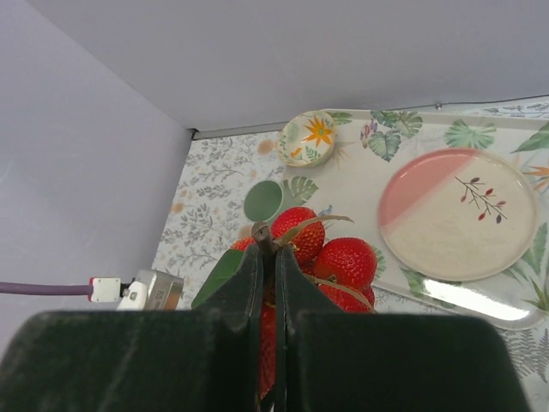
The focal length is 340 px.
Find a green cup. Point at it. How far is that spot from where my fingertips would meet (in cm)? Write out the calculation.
Where the fingertips would meet: at (271, 253), depth: about 14.9 cm
Green cup: at (266, 201), depth: about 58.9 cm
Ahead = object depth - fingertip depth = 58.9 - 14.9 = 44.0 cm
Right of the fingertips: about -1.3 cm
Down from the fingertips: about -3.4 cm
Straight-line distance = sqrt(ahead^2 + right^2 + down^2) = sqrt(44.0^2 + (-1.3)^2 + (-3.4)^2) = 44.2 cm
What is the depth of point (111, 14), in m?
0.58
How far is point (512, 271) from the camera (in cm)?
44.1
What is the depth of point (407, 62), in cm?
53.6
